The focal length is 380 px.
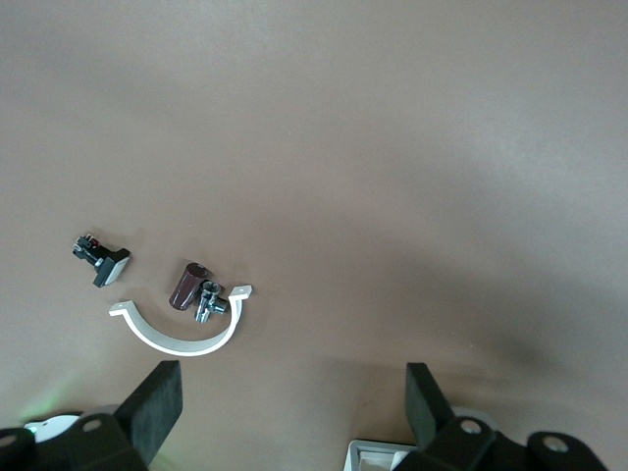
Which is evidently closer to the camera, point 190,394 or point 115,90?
point 115,90

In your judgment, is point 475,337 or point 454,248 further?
point 475,337

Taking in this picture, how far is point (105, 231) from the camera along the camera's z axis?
0.49 meters

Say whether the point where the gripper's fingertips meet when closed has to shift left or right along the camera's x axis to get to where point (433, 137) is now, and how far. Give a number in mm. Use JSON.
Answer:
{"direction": "right", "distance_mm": 142}

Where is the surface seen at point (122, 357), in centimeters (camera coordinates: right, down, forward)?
(-29.5, 17.9, 57.2)

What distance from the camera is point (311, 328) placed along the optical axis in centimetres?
54.0

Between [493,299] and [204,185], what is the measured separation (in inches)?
15.95

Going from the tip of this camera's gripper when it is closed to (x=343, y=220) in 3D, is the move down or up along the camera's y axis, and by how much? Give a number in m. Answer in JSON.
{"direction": "up", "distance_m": 0.086}

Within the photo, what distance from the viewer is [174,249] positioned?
0.50 metres

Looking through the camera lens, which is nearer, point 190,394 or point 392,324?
point 392,324

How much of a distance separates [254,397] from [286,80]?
1.526 ft

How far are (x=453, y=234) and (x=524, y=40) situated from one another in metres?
0.22

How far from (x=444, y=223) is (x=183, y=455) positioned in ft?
1.93

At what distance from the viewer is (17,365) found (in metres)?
0.58

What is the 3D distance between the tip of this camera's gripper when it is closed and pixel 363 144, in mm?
326

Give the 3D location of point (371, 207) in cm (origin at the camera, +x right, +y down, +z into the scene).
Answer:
(6.6, -3.9, 46.5)

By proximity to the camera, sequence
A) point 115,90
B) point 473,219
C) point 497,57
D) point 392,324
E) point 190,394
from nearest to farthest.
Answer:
point 497,57 → point 115,90 → point 473,219 → point 392,324 → point 190,394

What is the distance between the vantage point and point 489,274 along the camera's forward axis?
1.631 feet

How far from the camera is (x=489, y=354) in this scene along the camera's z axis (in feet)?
1.80

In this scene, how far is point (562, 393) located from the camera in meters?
0.58

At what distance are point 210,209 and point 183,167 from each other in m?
0.06

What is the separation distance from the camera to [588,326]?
1.723 feet

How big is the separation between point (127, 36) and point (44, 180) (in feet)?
0.67

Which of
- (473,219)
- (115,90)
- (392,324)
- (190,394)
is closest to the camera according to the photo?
(115,90)

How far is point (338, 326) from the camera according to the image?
537 millimetres

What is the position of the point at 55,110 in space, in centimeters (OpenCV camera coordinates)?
(-29.8, -14.7, 42.9)

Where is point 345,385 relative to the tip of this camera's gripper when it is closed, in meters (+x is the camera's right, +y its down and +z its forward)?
(0.054, 0.160, 0.416)
